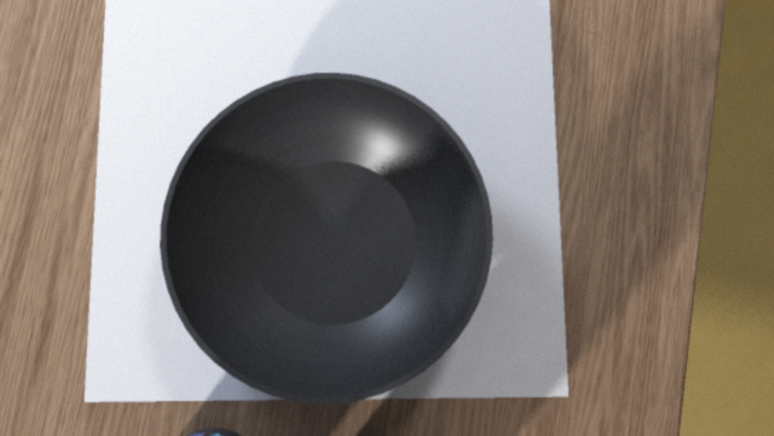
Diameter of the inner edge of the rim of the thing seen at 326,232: 0.154 m
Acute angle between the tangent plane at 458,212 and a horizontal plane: 50 deg
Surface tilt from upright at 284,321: 56 deg
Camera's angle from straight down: 8 deg
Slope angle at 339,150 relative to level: 34 deg
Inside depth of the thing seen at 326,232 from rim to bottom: 0.042 m
